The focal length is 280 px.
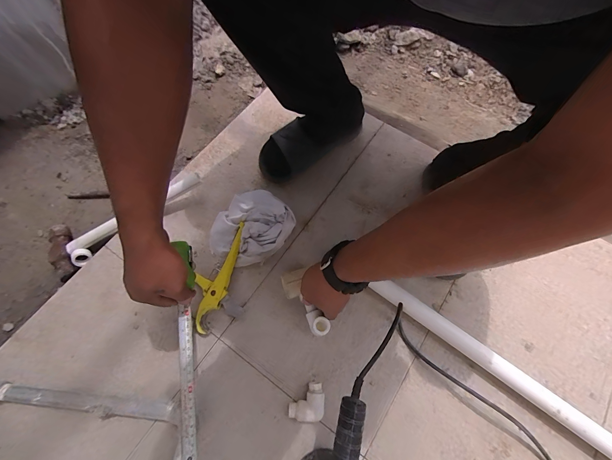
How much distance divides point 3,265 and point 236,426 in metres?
0.610

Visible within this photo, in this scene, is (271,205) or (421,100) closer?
(271,205)

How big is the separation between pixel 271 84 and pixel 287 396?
1.810ft

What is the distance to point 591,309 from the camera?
0.555 meters

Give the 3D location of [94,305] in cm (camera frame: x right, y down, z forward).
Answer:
(-40.3, 14.4, 54.1)

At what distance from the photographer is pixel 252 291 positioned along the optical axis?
1.765 feet

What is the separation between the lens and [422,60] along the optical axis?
86.4cm

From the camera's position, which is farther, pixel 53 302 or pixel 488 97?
pixel 488 97

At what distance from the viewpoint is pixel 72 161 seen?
70.1 centimetres

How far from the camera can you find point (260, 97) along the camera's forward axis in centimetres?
72.5

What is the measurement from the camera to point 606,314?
0.552 meters

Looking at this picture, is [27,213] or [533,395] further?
[27,213]

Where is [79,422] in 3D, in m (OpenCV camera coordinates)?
(-0.375, 0.317, 0.470)

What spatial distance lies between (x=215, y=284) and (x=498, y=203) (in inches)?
17.58

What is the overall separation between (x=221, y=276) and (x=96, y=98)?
13.48 inches

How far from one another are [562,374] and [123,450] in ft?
2.476

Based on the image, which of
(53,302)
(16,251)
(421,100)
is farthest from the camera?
(421,100)

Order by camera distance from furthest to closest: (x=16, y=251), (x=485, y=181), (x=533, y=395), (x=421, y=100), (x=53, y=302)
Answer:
(x=421, y=100) > (x=16, y=251) > (x=53, y=302) > (x=533, y=395) > (x=485, y=181)

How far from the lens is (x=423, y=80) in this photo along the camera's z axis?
825mm

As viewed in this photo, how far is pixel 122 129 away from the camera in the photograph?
0.256 metres

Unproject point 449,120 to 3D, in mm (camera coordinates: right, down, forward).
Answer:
(384, -293, 764)

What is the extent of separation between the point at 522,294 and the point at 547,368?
0.129m

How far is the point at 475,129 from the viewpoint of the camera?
0.755m
